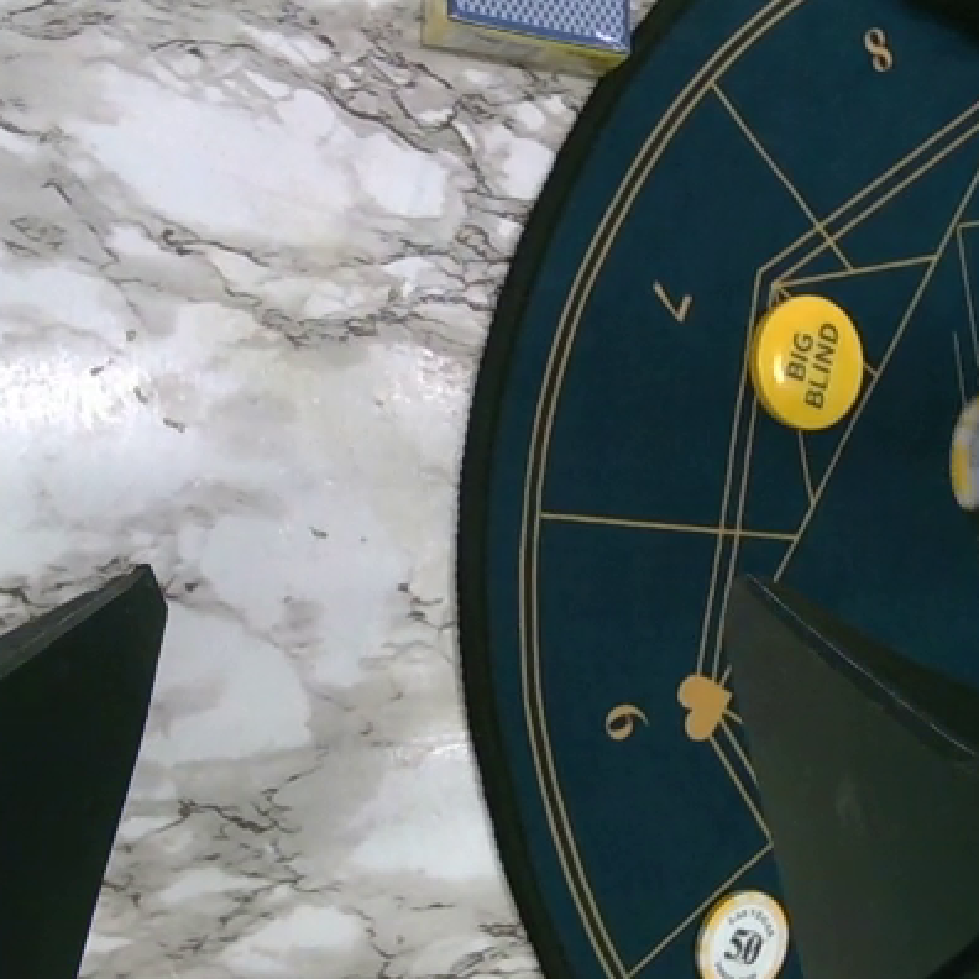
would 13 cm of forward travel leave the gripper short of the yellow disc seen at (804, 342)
yes
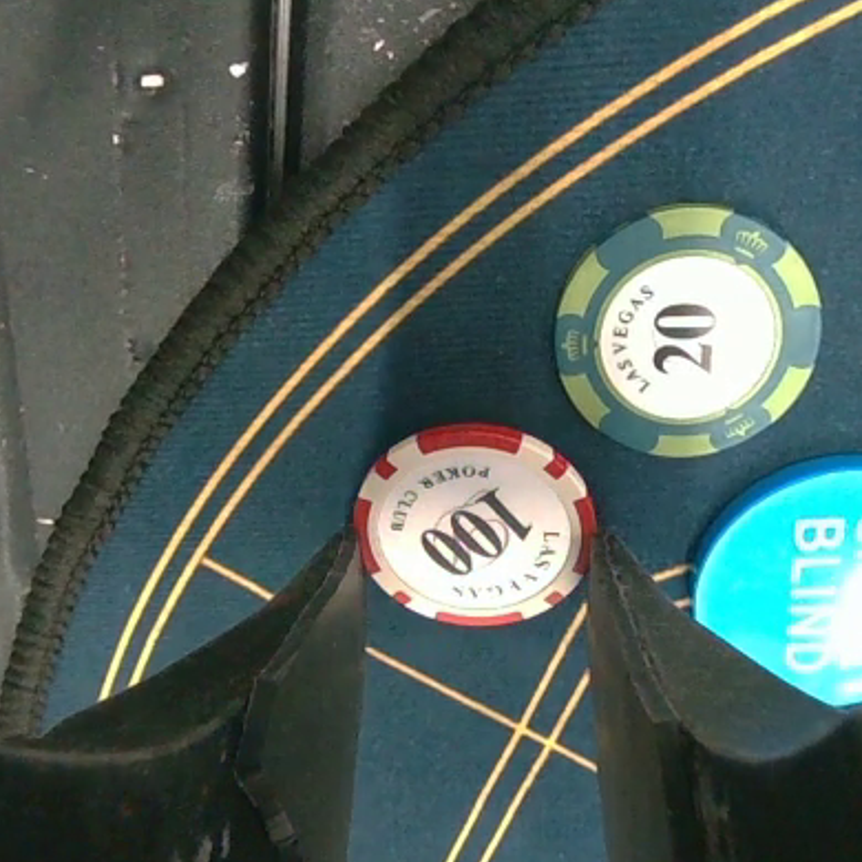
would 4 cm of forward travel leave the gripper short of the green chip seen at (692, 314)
no
